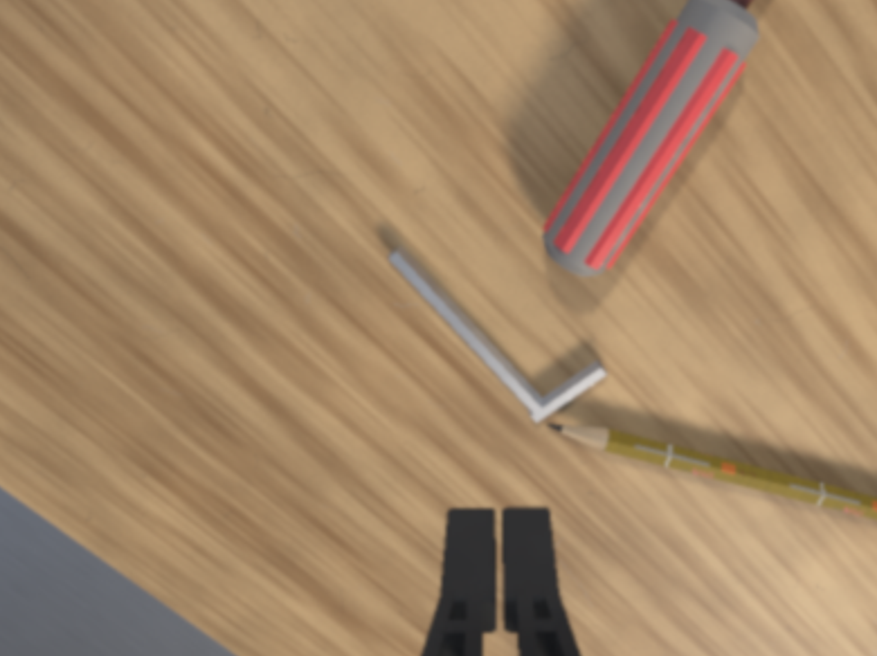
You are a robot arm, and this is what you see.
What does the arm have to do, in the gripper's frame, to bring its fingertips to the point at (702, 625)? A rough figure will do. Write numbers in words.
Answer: Eight centimetres right; twelve centimetres down; ten centimetres forward
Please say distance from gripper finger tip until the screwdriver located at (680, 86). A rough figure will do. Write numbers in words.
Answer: Eleven centimetres
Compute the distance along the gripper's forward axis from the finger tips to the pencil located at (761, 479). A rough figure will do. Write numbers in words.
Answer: Nine centimetres
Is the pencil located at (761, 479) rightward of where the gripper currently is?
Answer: Yep
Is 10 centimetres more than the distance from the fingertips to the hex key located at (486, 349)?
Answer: Yep
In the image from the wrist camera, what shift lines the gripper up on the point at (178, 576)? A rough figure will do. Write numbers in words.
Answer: Eleven centimetres left; ten centimetres down
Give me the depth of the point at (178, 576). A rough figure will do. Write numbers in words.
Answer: Twenty-six centimetres
